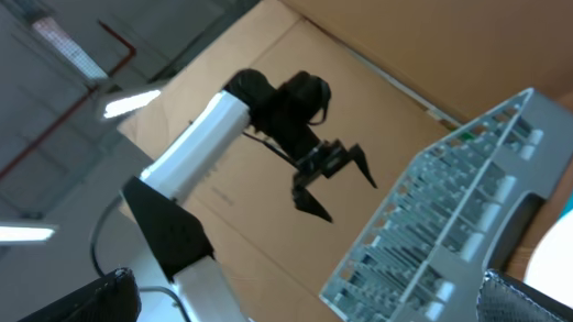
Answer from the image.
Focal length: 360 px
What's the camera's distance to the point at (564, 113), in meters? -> 0.566m.
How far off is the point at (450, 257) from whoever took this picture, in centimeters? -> 49.3cm.
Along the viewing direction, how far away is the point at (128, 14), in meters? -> 3.134m.
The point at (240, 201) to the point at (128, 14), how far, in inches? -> 110.1in.
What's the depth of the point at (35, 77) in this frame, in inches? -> 114.3in.
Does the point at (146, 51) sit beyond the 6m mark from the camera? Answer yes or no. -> No.
